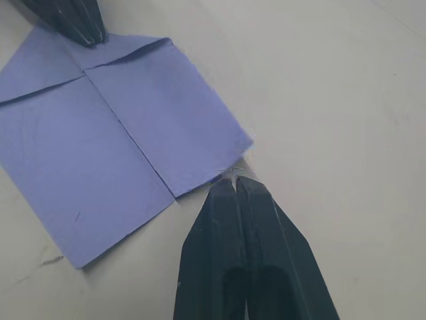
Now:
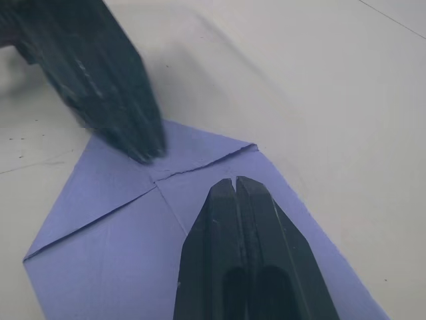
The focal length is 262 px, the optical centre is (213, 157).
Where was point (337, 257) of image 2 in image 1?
[229, 120]
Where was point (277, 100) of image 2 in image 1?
[199, 15]
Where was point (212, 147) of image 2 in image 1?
[132, 45]
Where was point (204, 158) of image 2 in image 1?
[123, 52]
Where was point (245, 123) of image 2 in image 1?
[167, 32]
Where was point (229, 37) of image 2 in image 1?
out of view
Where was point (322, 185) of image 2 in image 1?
[229, 78]
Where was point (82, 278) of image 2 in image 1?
[14, 134]
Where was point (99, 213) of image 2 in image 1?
[27, 90]
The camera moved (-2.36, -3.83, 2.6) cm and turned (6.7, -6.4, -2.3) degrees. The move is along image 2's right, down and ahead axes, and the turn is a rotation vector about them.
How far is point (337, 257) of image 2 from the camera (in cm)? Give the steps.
Same point in image 1: (229, 120)
Lens distortion: small
Corrected for the turn = (229, 120) rotated by (-6.7, 6.4, 2.3) degrees = (259, 152)
Shift in y = 152 - 257 = -105 px
Pixels from centre = 152 - 157 = -5 px
Depth = (focal length × move down - pixels from centre × move ahead) / shift = (262 × (-3.83) - (-5) × 2.6) / (-105) = (-1003.46 - (-13)) / (-105) = -990.46 / (-105) = 9.4 cm
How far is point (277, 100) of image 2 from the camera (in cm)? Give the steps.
Same point in image 1: (199, 15)
Lens distortion: small
Corrected for the turn = (199, 15) rotated by (-6.7, 6.4, 2.3) degrees = (233, 52)
Shift in y = 52 - 100 = -48 px
Pixels from centre = 52 - 157 = -105 px
Depth = (focal length × move down - pixels from centre × move ahead) / shift = (262 × (-3.83) - (-105) × 2.6) / (-48) = (-1003.46 - (-273)) / (-48) = -730.46 / (-48) = 15.2 cm
